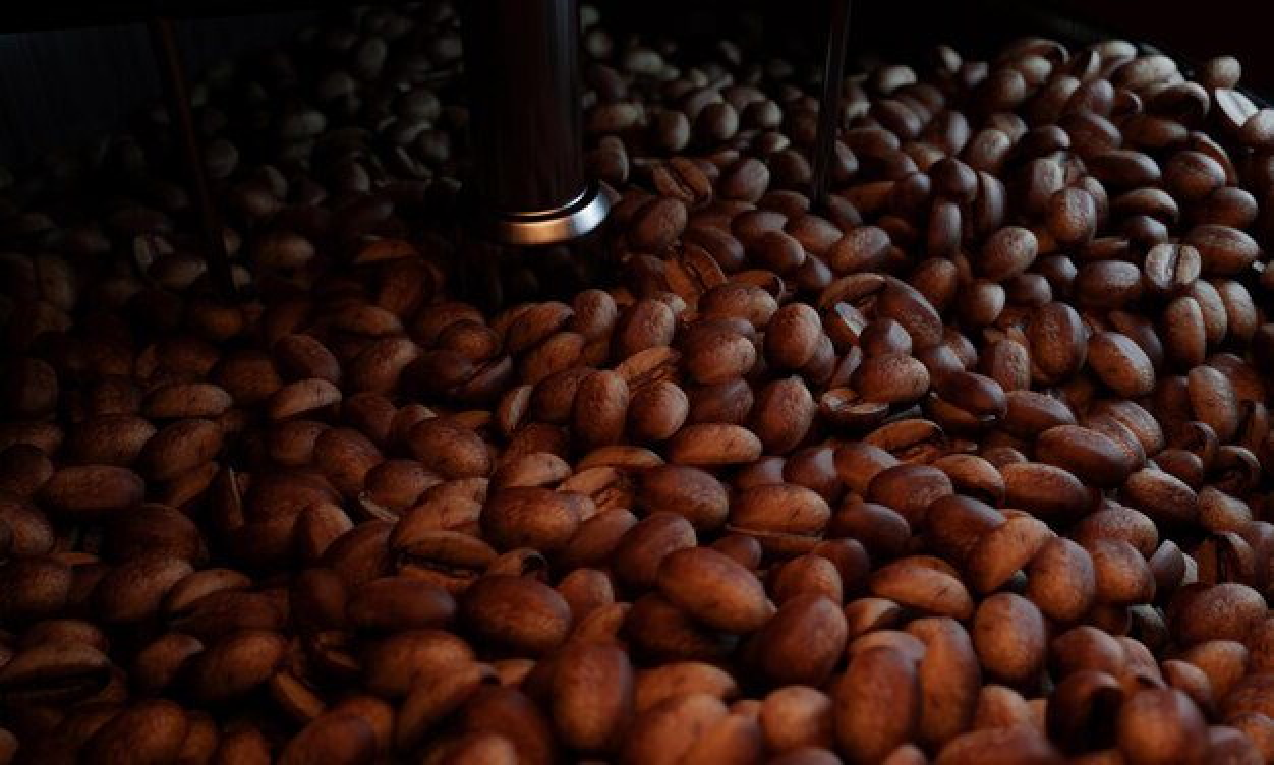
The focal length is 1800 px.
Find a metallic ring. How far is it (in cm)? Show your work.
Position in the image: (548, 220)
Edge pixels: (479, 232), (609, 208)
Span in pixels = √((609 - 479)² + (232 - 208)²) = 132 px
Real span ≈ 2.2 cm
Distance from the camera = focal length × real span / span in pixels = 1800 × 2.2 / 132 = 30.0 cm
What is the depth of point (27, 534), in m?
0.264
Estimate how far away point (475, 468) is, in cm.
27.2
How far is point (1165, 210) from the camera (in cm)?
31.9
